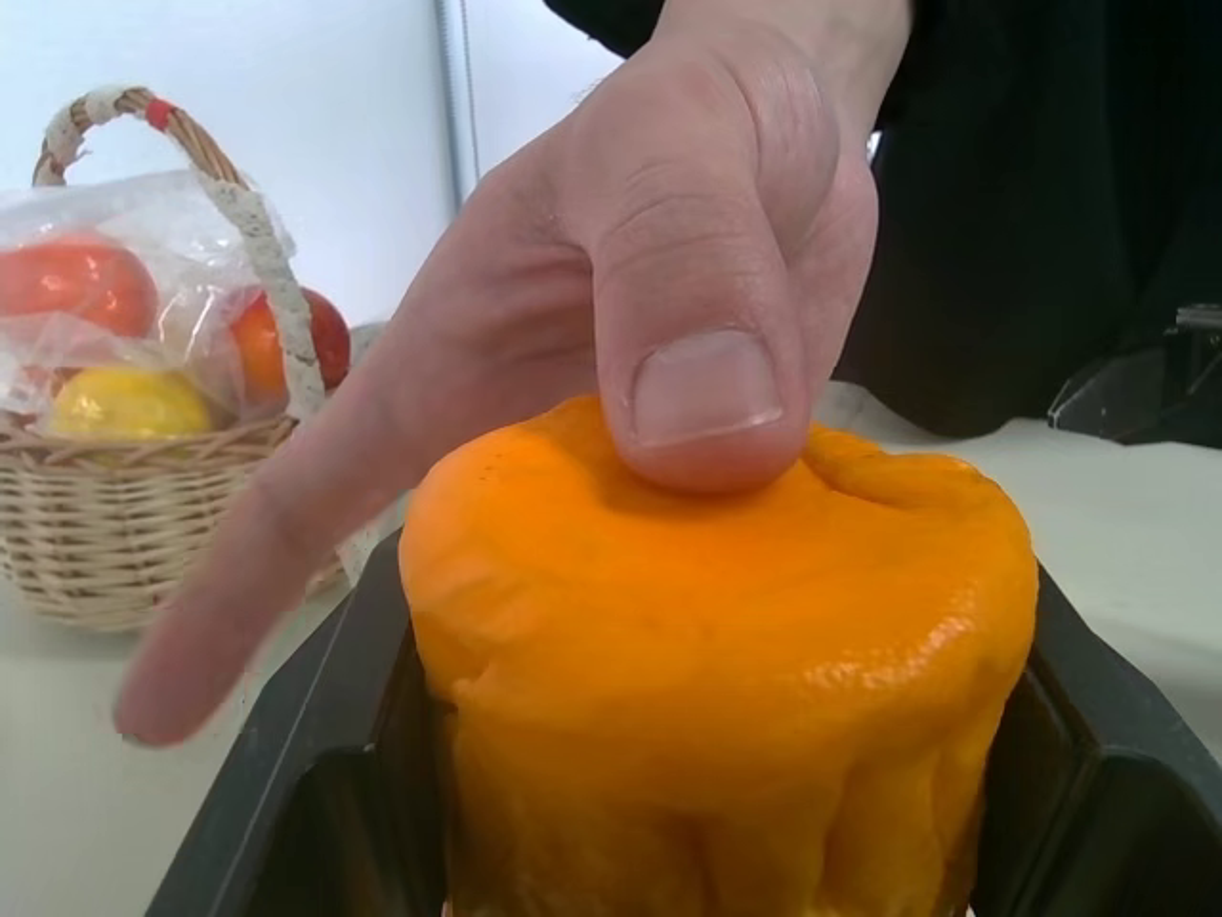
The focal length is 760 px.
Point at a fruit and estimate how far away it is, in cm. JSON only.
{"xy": [716, 650], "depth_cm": 5.5}
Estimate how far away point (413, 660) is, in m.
0.066
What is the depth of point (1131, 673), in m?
0.064
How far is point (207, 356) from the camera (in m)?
0.361
